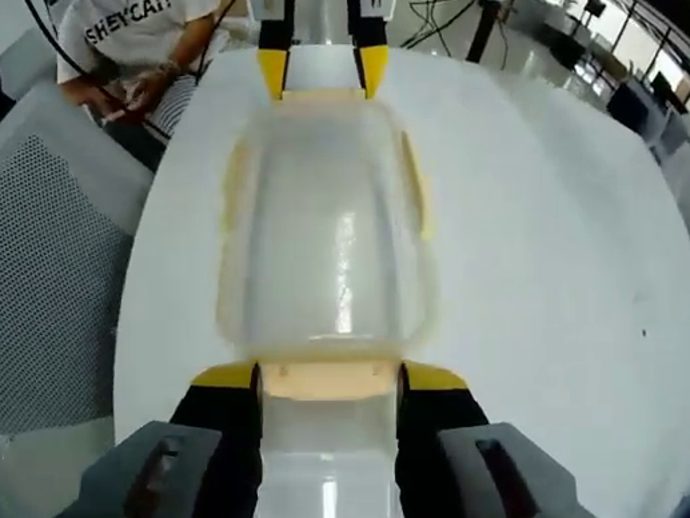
Could you estimate how far pixel (473,309) is from the camera?
1) 67.5 cm
2) 20.9 cm
3) 37.6 cm
2) 20.9 cm
Using depth, how far is pixel (130,305) from pixel (510,219)?
1) 36.0 cm
2) 51.9 cm
1) 36.0 cm
Has pixel (130,305) got more than 30 cm of space between it and the camera?
1) Yes
2) No
2) No
